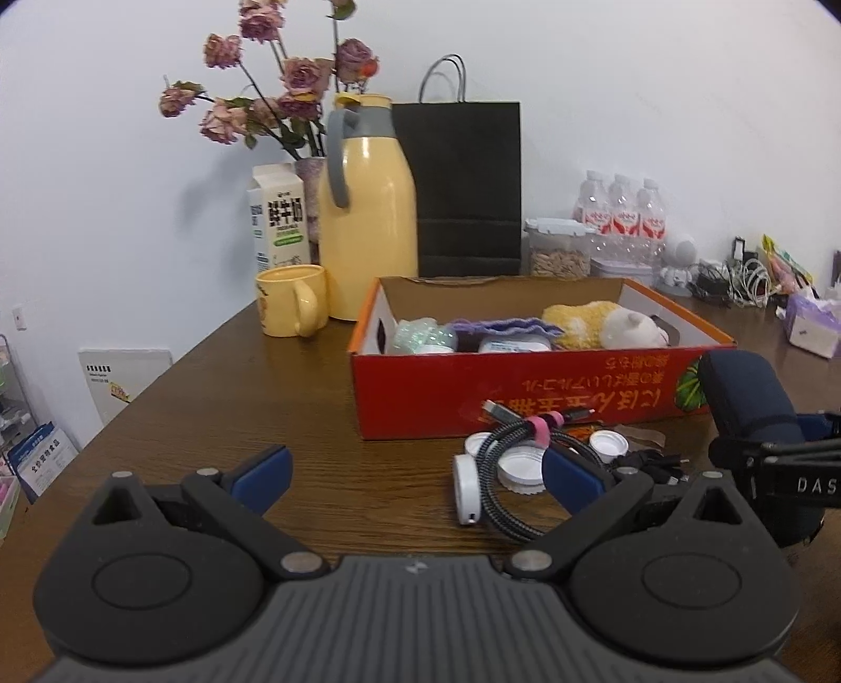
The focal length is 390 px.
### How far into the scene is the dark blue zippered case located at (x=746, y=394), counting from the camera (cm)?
Maybe 17cm.

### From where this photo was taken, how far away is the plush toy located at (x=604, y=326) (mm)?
I'd estimate 363mm.

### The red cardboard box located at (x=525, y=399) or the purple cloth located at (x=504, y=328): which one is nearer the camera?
Pretty sure it's the red cardboard box.

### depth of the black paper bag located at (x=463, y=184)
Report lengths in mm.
Somewhere near 586mm.

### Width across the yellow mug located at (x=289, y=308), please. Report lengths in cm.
I'd say 9cm.

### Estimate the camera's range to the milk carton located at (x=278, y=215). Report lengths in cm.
55cm or so.

